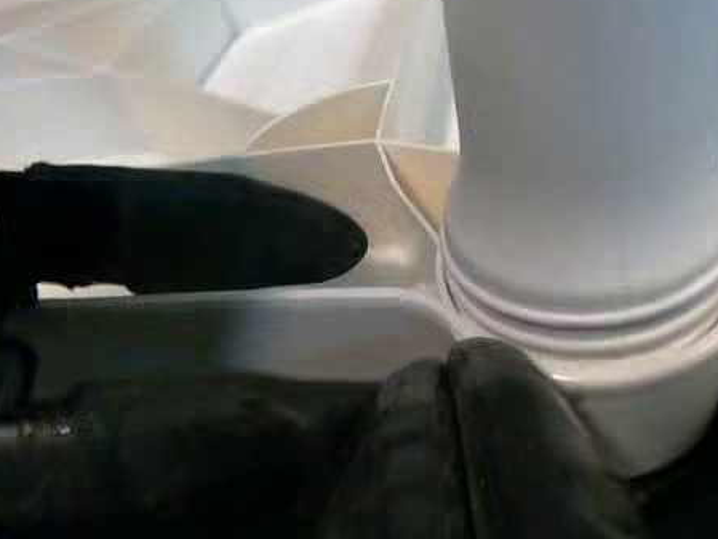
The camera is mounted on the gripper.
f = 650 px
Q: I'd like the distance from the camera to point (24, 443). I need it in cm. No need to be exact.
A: ~7 cm
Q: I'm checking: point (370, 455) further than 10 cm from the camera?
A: No
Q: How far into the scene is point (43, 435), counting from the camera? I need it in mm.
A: ~73 mm
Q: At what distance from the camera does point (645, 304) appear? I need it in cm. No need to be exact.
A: ~8 cm
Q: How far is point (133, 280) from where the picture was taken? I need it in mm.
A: ~120 mm
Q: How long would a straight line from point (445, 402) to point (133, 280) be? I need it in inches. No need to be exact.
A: ~3 in
